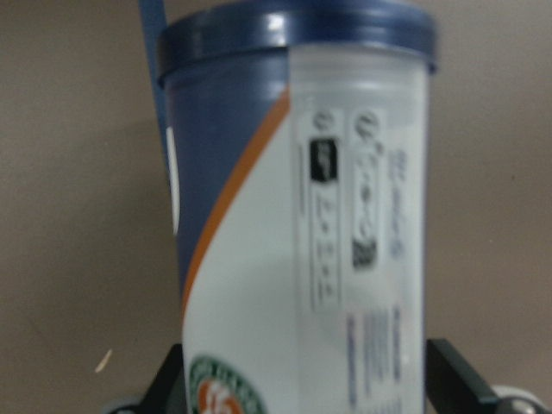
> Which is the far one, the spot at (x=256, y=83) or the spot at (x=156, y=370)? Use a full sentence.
Comparing how far the spot at (x=256, y=83) and the spot at (x=156, y=370) are from the camera, the farther is the spot at (x=156, y=370).
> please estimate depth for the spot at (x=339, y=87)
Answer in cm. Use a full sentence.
In this image, the depth of the spot at (x=339, y=87) is roughly 9.1 cm.
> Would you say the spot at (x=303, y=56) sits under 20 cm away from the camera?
yes
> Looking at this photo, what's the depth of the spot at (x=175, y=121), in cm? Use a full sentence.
Looking through the camera, the spot at (x=175, y=121) is about 9.7 cm away.
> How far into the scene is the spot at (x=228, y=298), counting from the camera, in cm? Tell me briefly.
The spot at (x=228, y=298) is at a depth of 9.3 cm.
